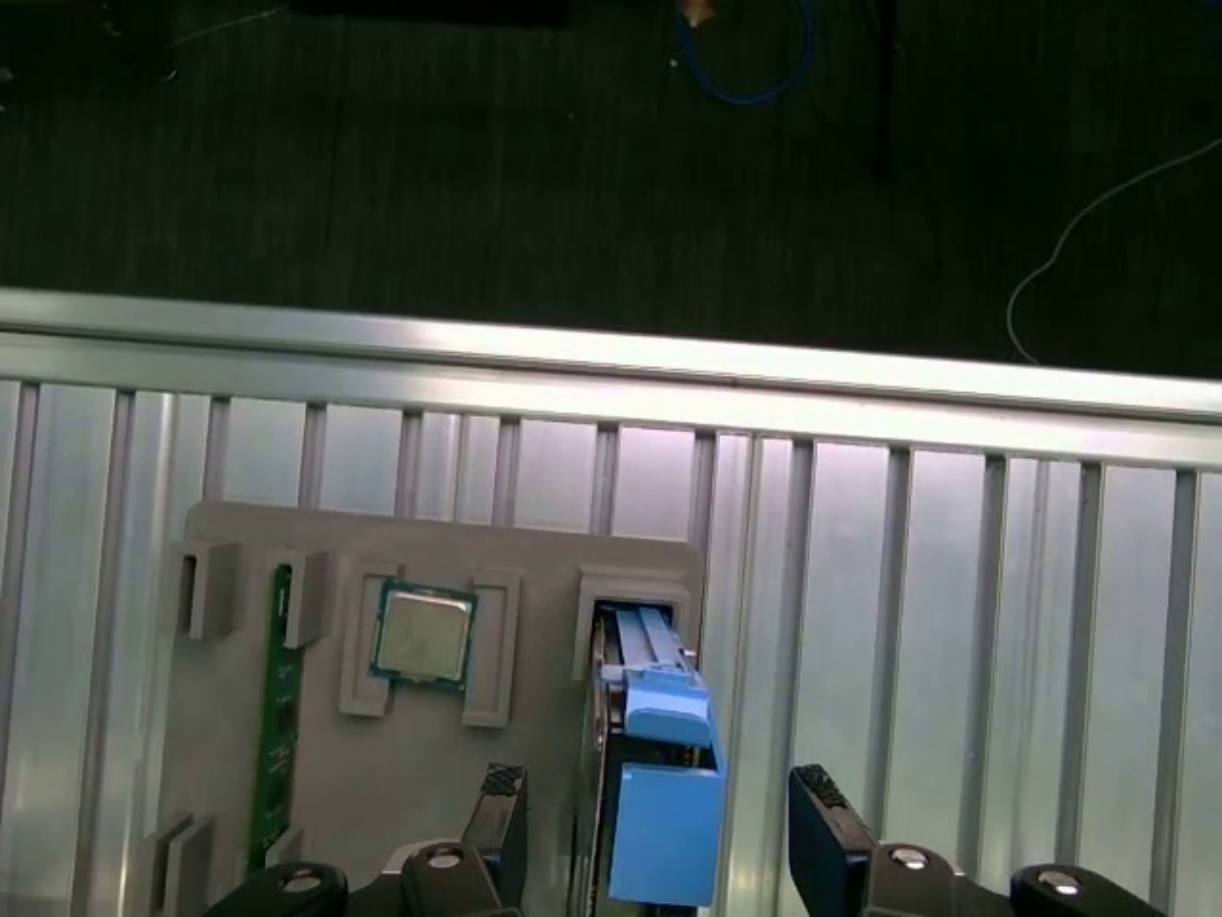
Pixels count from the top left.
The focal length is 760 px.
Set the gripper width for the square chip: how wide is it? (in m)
I'd say 0.035 m.
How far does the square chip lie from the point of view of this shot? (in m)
Maybe 0.281 m.
